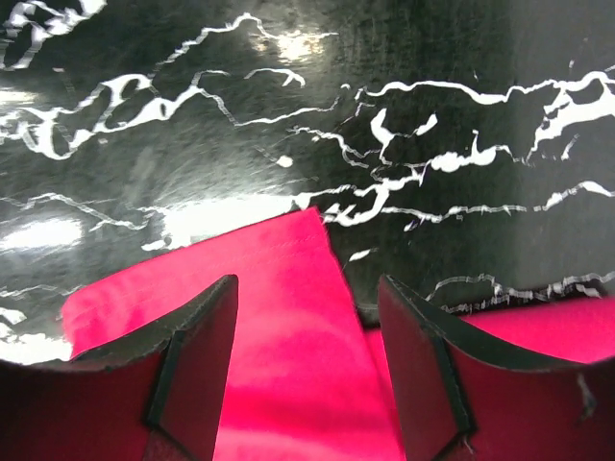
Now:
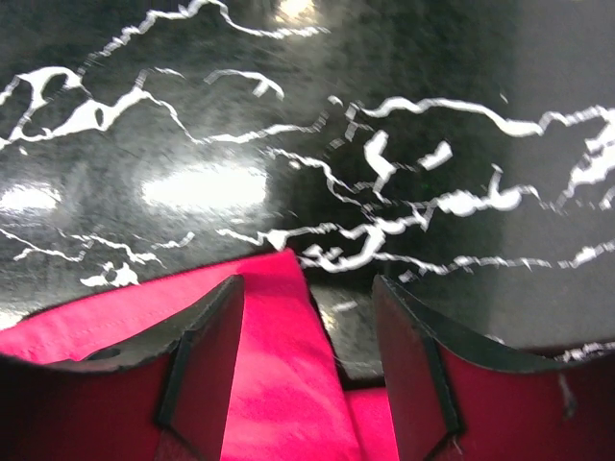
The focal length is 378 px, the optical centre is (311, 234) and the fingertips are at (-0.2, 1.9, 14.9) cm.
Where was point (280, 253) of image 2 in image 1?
[305, 212]
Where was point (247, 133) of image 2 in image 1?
[279, 116]
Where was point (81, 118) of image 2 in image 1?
[149, 112]
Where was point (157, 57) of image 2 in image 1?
[209, 61]
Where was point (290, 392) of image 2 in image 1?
[317, 333]
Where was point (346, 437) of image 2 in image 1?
[366, 367]
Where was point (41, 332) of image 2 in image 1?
[113, 290]
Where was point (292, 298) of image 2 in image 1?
[315, 251]
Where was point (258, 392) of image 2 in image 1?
[289, 335]
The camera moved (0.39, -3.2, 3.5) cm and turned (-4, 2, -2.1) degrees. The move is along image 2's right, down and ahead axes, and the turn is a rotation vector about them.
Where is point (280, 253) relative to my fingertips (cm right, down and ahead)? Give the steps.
In image 1: (305, 212)
Lens distortion: small
Without the rotation = (305, 212) rotated by (4, -2, 2.1) degrees = (293, 185)
Parallax in y = 185 − 253 = -68 px
Pixels from centre = 185 − 234 = -49 px
Depth = (focal length × move down − pixels from centre × move ahead) / parallax = (378 × (-3.2) − (-49) × 3.5) / (-68) = (-1209.6 − (-171.5)) / (-68) = -1038.1 / (-68) = 15.3 cm
Right of the camera = (x − centre x) × depth / focal length = (280 − 311) × 15.3 / 378 = -1.3 cm
Down from the camera = (y − centre y) × depth / focal length = (253 − 234) × 15.3 / 378 = 0.8 cm
From the fingertips = (right, down, depth) − fingertips = (-1.3, 0.8, 15.3) − (-0.2, 1.9, 14.9) = (-1.1, -1.1, 0.4) cm
Between the fingers? maybe
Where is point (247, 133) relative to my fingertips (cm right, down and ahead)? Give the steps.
In image 1: (279, 116)
Lens distortion: small
Without the rotation = (279, 116) rotated by (4, -2, 2.1) degrees = (270, 84)
Parallax in y = 84 − 133 = -49 px
Pixels from centre = 84 − 234 = -150 px
Depth = (focal length × move down − pixels from centre × move ahead) / parallax = (378 × (-3.2) − (-150) × 3.5) / (-49) = (-1209.6 − (-525)) / (-49) = -684.6 / (-49) = 14.0 cm
Right of the camera = (x − centre x) × depth / focal length = (247 − 311) × 14.0 / 378 = -2.4 cm
Down from the camera = (y − centre y) × depth / focal length = (133 − 234) × 14.0 / 378 = -3.7 cm
From the fingertips = (right, down, depth) − fingertips = (-2.4, -3.7, 14.0) − (-0.2, 1.9, 14.9) = (-2.2, -5.6, -0.9) cm
Between the fingers? no
